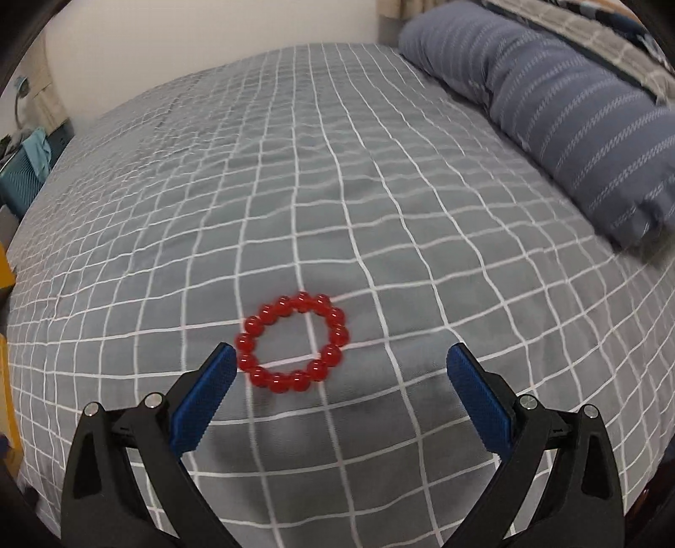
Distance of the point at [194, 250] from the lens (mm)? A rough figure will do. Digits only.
218
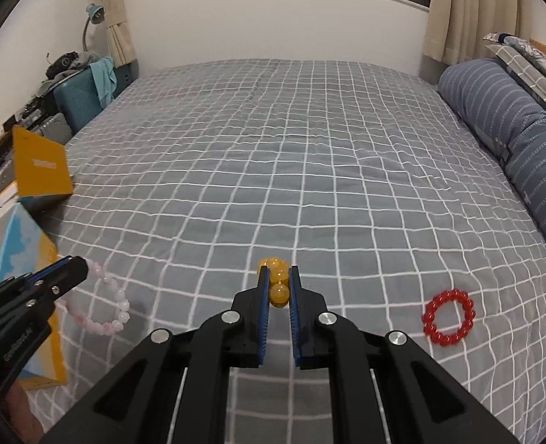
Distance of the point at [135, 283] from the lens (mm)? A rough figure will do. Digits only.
230
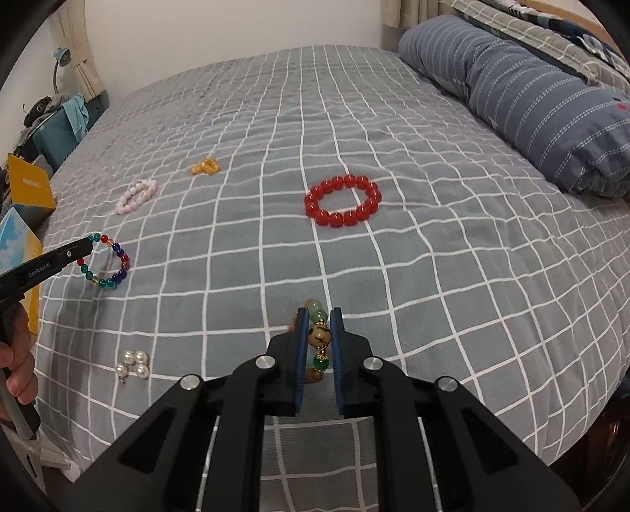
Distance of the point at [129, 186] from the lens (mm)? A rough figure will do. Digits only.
303
